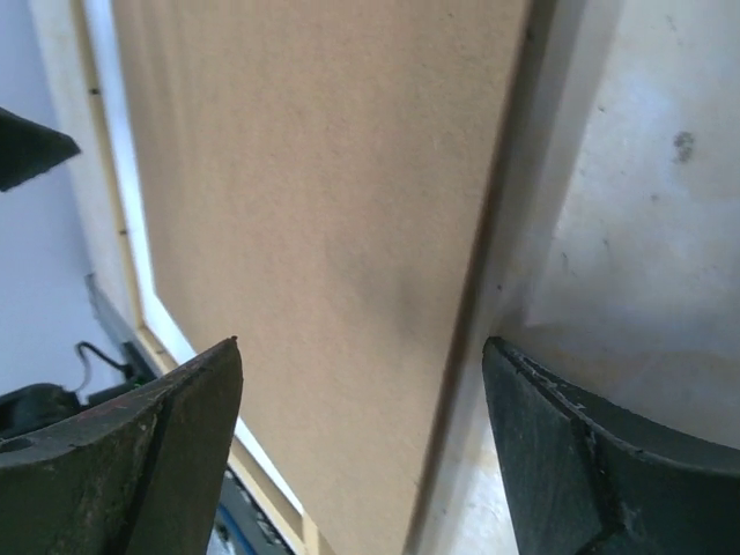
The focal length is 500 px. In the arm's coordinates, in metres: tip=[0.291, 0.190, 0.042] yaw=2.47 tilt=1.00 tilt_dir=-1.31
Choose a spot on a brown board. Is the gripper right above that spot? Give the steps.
Brown board: at (316, 106)
Where the gripper would land: (420, 328)
Error right in the image: about -0.053 m
Error up in the image: about 0.068 m
Image right, in the arm's axes = (cos(yaw), sin(yaw)) = (cos(2.47), sin(2.47)) = (-0.783, 0.622)
Image up, in the arm's axes = (-sin(yaw), cos(yaw)) = (-0.622, -0.783)
Move = error right * image right + error up * image up = -0.053 * (-0.783, 0.622) + 0.068 * (-0.622, -0.783) = (-0.001, -0.086) m
New position = tip + move = (0.291, 0.190) + (-0.001, -0.086) = (0.290, 0.104) m
Distance to move = sqrt((-0.001)^2 + (-0.086)^2) = 0.086 m
Lined up (within 0.02 m)? 0.086 >= 0.02, so no
